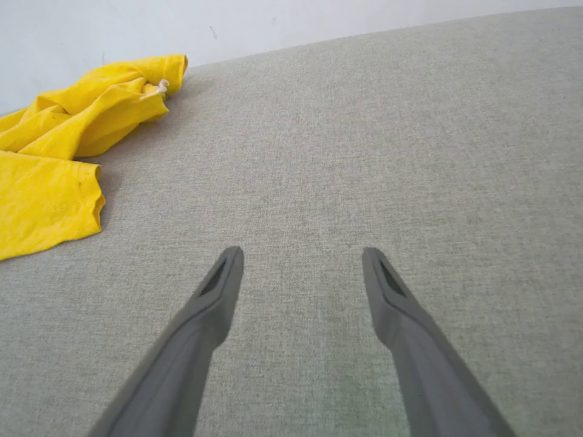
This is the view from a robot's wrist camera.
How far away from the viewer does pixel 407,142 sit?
0.189 metres.
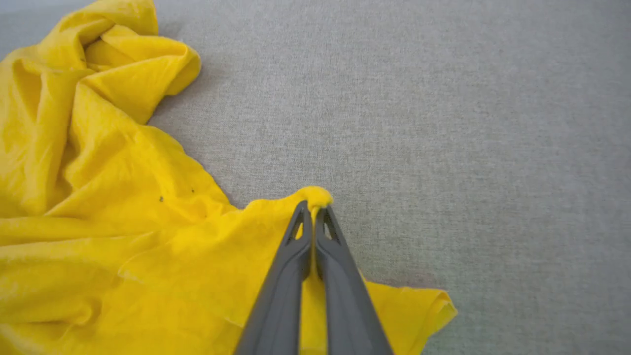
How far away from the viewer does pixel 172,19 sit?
0.229 metres.
